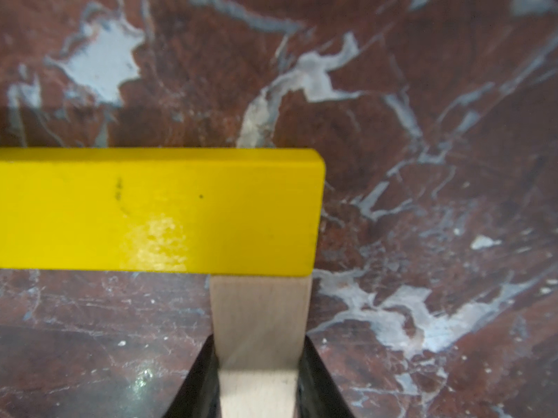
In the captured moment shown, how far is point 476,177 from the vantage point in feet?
0.236

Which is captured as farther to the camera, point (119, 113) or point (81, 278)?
point (81, 278)

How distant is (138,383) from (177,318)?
0.049 metres

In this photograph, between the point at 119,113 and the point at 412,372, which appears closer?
the point at 119,113

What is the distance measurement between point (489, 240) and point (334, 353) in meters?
0.067

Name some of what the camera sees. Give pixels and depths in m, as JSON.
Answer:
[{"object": "tan block", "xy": [257, 310], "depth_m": 0.069}]

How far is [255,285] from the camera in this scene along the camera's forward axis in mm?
65

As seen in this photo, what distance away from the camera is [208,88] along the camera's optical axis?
0.058 m

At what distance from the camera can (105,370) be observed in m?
0.102

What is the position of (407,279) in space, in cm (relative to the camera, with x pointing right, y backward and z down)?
(4.4, -8.6, 2.3)

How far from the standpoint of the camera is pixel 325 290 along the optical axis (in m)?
0.087

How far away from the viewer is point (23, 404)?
11.1 cm

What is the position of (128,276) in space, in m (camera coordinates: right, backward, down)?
(-0.055, -0.080, 0.023)

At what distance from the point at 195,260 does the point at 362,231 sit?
52mm

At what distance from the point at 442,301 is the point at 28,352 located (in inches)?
6.86

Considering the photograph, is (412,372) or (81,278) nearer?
(81,278)

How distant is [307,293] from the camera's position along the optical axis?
68mm

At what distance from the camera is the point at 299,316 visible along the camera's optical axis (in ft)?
0.232
